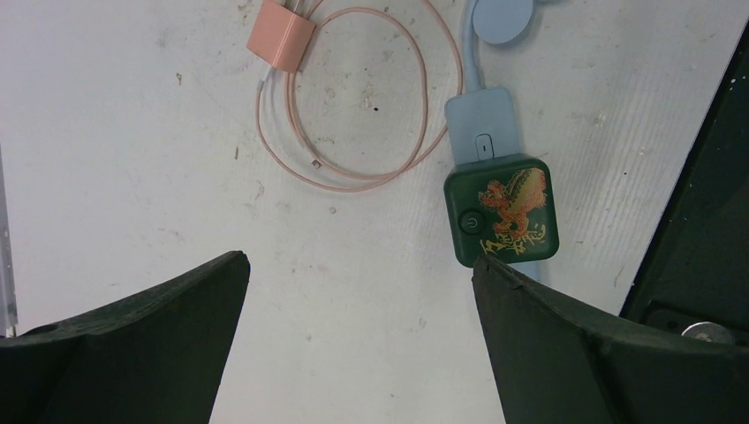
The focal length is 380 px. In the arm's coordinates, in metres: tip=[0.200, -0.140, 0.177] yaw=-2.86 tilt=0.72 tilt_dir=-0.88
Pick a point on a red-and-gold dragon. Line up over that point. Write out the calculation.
Red-and-gold dragon: at (513, 199)
Where the gripper would land: (438, 191)
Gap right in the picture ~ 0.056 m
Gap up in the picture ~ 0.013 m, after correcting for the viewing angle (in raw pixels, the point is below the landing spot)
Picture right, in the arm's axes = (cos(yaw), sin(yaw)) = (cos(-2.86), sin(-2.86)) = (-0.961, -0.278)
Picture up, in the arm's axes = (-sin(yaw), cos(yaw)) = (0.278, -0.961)
Move = gap right * picture right + gap up * picture up = 0.056 * (-0.961, -0.278) + 0.013 * (0.278, -0.961) = (-0.050, -0.028) m
Target = tip + move = (0.200, -0.140) + (-0.050, -0.028) = (0.150, -0.168) m
Length of the move = sqrt((-0.050)**2 + (-0.028)**2) = 0.057 m
Lined up to begin with (within 0.02 m)? 0.057 >= 0.02, so no
